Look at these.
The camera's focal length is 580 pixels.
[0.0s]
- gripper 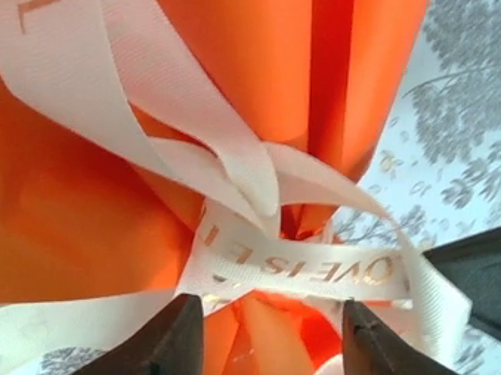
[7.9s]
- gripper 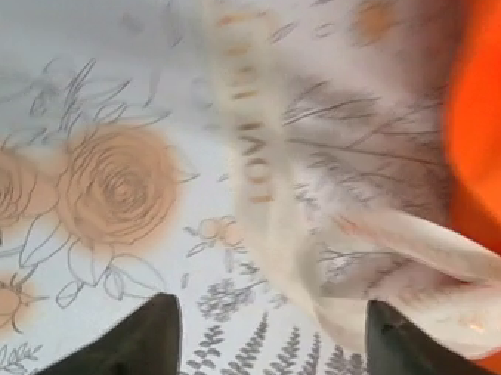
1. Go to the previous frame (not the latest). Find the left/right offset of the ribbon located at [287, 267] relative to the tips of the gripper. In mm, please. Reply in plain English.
Just about 4 millimeters right.
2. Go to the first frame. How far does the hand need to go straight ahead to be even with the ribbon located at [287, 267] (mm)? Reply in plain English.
Looks like 15 millimeters.
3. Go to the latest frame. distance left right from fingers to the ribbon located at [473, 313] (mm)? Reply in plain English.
84 millimeters right or so.
